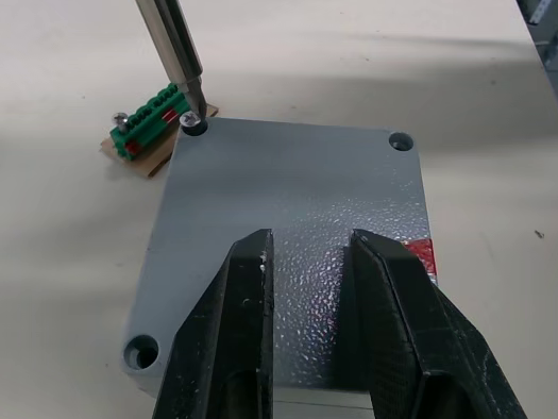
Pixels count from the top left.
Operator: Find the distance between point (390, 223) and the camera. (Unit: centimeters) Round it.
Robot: ~11 centimeters
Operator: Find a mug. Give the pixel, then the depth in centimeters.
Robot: not visible
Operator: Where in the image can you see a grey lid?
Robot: (293, 205)
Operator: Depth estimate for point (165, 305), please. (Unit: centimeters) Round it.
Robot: ~9 centimeters
